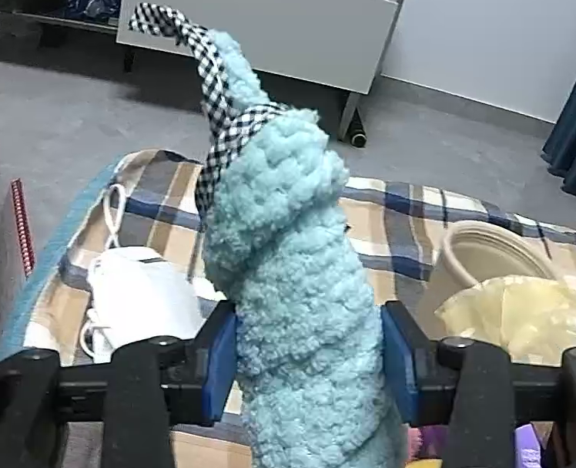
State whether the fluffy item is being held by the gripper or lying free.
It is held between the gripper's two fingers.
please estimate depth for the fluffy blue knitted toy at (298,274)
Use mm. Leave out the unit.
120
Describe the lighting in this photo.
Fairly bright and even.
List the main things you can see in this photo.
A fluffy light-blue item with a checked tie, a white mask-like item with ear loops, a beige cup-like object, a crinkled pale-yellow wrapper and a plaid cloth are in view.
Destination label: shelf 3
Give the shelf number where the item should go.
Shelf 3
